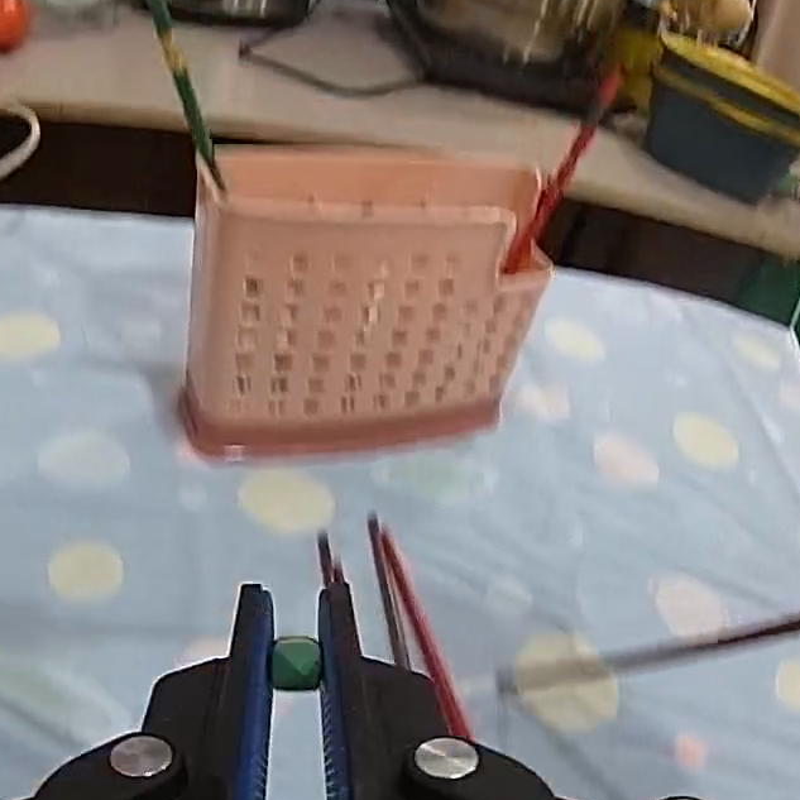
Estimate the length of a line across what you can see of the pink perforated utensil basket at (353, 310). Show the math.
True span: about 15.8 cm
Edge pixels: (364, 449), (369, 151)
Apparent span = sqrt((369 - 364)^2 + (449 - 151)^2) = 298 px
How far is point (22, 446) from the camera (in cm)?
38.7
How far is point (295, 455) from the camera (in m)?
0.411
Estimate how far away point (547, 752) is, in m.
0.297
